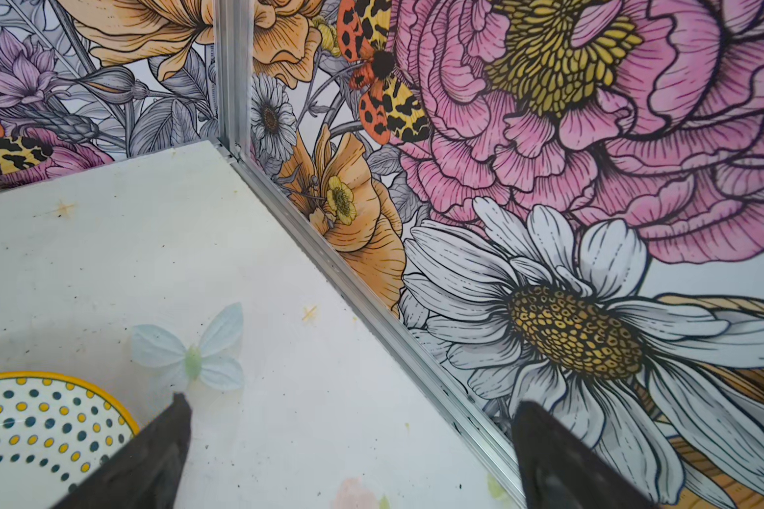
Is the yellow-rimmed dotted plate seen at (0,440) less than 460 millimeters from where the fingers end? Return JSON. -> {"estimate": true}
